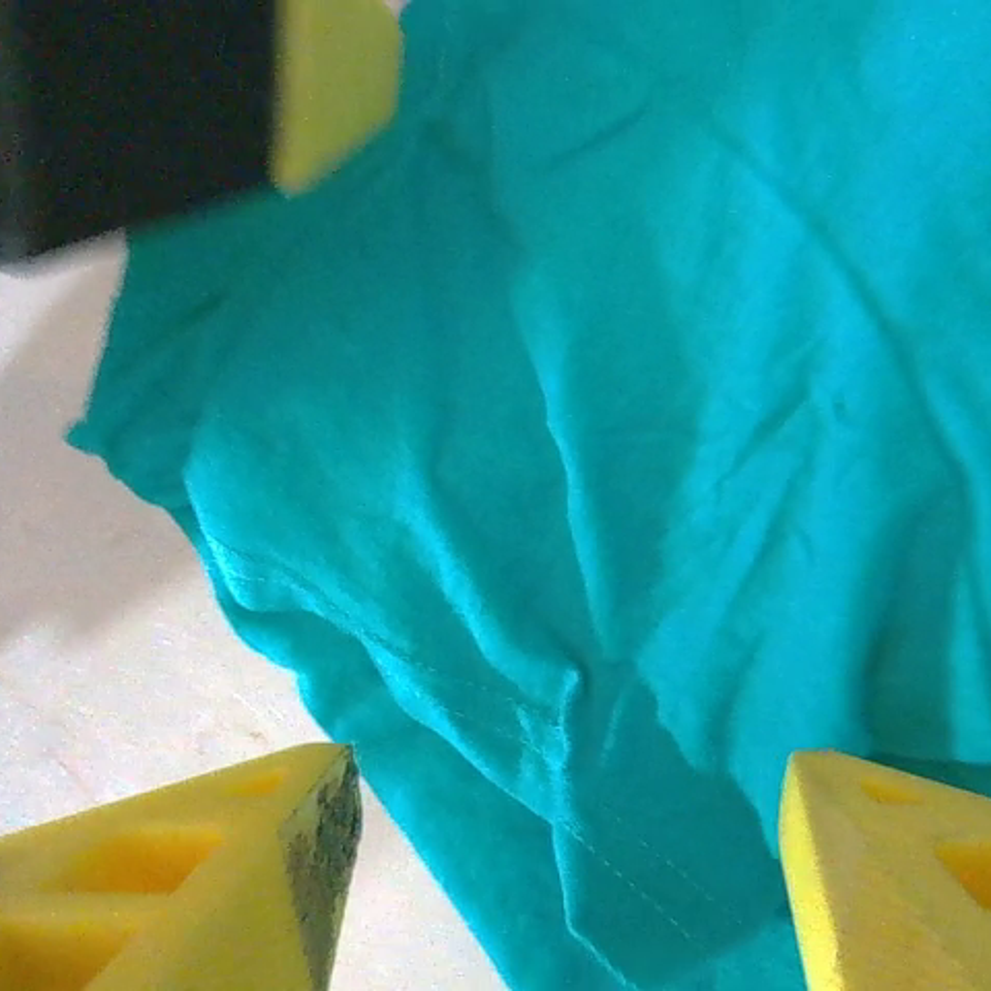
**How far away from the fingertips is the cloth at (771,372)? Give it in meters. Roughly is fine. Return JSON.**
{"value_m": 0.08}

